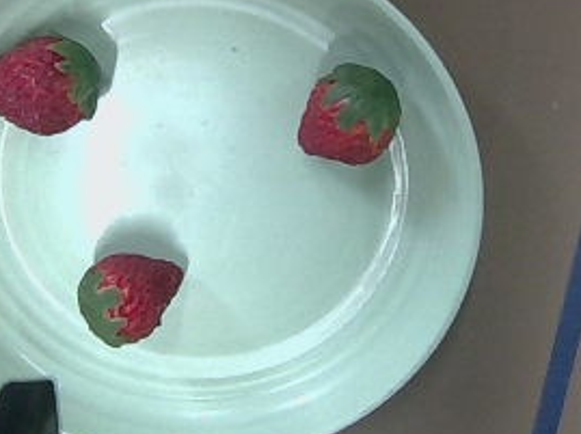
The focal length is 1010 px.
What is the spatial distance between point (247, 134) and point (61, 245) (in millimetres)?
79

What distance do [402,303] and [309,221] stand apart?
0.044m

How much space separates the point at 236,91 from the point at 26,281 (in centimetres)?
10.5

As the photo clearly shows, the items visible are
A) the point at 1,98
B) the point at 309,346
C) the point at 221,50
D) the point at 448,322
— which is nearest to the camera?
the point at 1,98

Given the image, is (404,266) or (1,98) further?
(404,266)

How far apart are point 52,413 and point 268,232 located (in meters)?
0.222

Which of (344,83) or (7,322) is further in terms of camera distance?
(7,322)

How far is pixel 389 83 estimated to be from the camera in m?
0.323

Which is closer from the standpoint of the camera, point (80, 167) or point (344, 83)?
point (344, 83)

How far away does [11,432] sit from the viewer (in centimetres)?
12.8

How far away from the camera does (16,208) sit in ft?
1.160

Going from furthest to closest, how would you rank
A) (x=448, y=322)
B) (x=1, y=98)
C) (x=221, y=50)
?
(x=448, y=322), (x=221, y=50), (x=1, y=98)

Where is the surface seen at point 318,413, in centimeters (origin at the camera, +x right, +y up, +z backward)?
(1.0, -7.2, -37.6)

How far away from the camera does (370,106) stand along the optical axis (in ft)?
1.025

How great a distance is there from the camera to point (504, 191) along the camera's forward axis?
360 millimetres

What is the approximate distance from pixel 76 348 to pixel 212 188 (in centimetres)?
8.1

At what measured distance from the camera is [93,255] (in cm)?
36.3

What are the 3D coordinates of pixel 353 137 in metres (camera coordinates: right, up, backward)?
(0.019, 0.025, -0.314)

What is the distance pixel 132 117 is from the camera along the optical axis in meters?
0.340

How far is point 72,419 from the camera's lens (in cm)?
37.4

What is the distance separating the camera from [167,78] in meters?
0.334

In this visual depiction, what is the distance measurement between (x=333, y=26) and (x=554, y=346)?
0.514 ft

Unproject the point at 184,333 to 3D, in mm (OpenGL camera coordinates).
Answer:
(-39, -43, -377)
